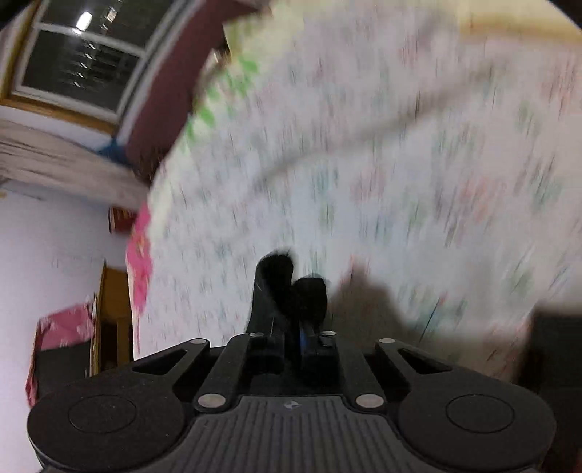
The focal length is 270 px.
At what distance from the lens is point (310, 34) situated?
0.34 meters

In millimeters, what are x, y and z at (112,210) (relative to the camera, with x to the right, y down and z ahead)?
(-1618, -406, 1994)

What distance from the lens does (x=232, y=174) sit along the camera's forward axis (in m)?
0.46

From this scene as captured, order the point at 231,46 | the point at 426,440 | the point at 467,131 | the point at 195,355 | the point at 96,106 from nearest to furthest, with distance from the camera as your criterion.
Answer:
the point at 426,440
the point at 195,355
the point at 467,131
the point at 231,46
the point at 96,106

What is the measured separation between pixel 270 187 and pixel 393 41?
261mm

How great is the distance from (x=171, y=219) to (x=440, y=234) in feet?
2.25

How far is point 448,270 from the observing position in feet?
0.54

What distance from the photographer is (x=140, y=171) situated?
76.02 inches

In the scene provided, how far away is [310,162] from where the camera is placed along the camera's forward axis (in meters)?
0.31

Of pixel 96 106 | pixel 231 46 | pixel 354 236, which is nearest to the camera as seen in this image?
pixel 354 236

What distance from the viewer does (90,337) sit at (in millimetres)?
1274

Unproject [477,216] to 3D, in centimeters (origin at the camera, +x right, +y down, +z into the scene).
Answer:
(12.7, -2.7, 15.4)

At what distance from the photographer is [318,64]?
1.074ft

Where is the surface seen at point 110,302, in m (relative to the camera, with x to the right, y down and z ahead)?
(-1.034, 0.264, 1.249)

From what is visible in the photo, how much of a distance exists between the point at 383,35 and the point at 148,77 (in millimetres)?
2088

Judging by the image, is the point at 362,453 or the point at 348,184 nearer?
the point at 362,453

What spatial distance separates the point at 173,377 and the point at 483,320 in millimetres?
172

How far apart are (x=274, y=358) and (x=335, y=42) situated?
422mm

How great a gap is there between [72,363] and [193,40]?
7.402 feet

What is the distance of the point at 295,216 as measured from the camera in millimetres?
304

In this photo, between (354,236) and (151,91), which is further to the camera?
(151,91)

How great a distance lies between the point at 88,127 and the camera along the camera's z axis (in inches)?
61.91
